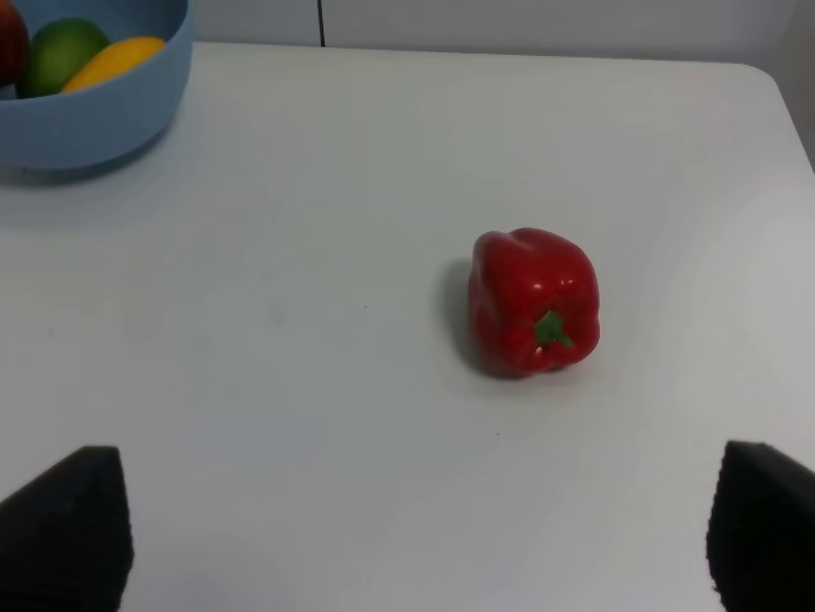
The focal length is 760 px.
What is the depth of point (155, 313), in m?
0.486
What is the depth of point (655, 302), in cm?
49.1
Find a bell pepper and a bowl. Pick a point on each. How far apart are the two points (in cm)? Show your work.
Bell pepper: at (532, 281), depth ~ 42.1 cm
Bowl: at (92, 126), depth ~ 50.1 cm
Offset in the image plane ~ 29.1 cm
Depth offset = 50.1 - 42.1 = 8.0 cm
Distance = sqrt(offset in the image plane**2 + depth offset**2) = sqrt(29.1**2 + 8.0**2) = 30.2 cm
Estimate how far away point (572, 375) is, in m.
0.457
